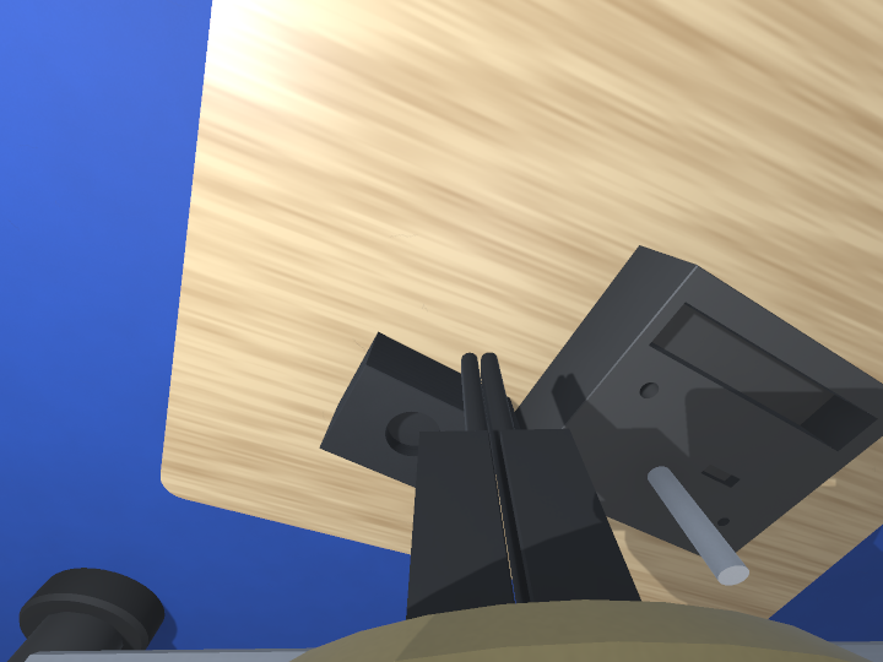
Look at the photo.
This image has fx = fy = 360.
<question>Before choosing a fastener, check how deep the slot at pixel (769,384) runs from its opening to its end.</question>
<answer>2.0 cm</answer>
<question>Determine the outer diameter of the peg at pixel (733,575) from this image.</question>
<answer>1.1 cm</answer>
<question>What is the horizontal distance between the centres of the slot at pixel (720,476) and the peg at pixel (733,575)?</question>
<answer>3.2 cm</answer>
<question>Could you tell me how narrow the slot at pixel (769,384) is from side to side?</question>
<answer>2.2 cm</answer>
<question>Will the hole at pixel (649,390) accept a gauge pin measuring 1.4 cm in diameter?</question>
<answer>no</answer>
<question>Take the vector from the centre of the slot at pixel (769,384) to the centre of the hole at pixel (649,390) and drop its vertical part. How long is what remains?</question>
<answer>5.3 cm</answer>
